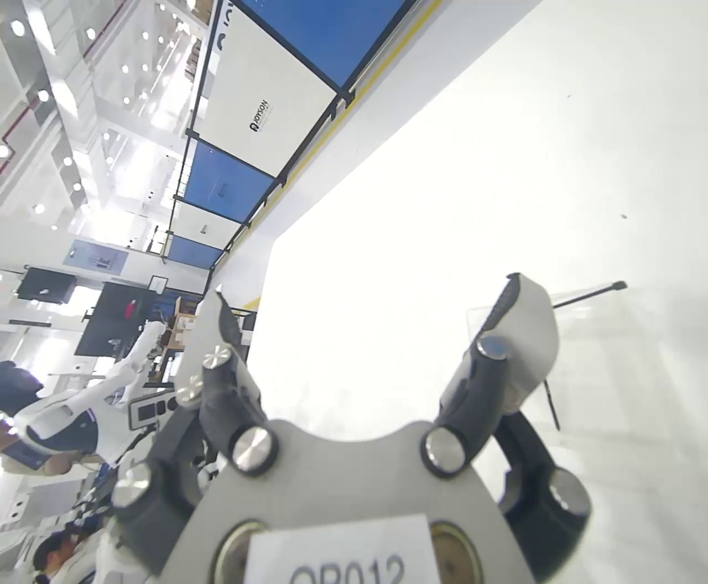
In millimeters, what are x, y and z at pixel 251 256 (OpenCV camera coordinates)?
(-1502, -313, 3489)

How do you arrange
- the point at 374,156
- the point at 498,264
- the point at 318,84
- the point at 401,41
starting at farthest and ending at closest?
1. the point at 318,84
2. the point at 401,41
3. the point at 374,156
4. the point at 498,264

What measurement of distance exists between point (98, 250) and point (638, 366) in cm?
638.8

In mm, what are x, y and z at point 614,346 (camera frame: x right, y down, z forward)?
(176, 47, 173)

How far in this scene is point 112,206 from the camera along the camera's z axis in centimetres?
497.0

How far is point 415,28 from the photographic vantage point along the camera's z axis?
1.72 m

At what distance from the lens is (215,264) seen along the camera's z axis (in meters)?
5.35

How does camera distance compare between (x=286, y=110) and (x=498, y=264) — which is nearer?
(x=498, y=264)

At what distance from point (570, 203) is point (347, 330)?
0.32 m

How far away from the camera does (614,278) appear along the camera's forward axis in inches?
7.20

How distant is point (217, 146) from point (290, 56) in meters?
1.33

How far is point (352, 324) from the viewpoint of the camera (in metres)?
0.41

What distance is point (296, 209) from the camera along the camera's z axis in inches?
103.13

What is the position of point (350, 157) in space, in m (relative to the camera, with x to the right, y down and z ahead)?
(-0.059, -0.963, 1.976)

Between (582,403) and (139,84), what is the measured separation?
7.19 metres

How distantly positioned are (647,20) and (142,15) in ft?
22.16

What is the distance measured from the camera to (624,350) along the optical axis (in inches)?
6.64

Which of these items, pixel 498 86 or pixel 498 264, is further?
pixel 498 86

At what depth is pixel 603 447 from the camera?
16.4cm

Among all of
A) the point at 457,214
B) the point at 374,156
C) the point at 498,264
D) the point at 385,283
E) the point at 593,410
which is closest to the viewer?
the point at 593,410

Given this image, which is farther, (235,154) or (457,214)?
(235,154)

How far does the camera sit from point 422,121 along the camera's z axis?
1.330 ft

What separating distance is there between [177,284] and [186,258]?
56.6cm
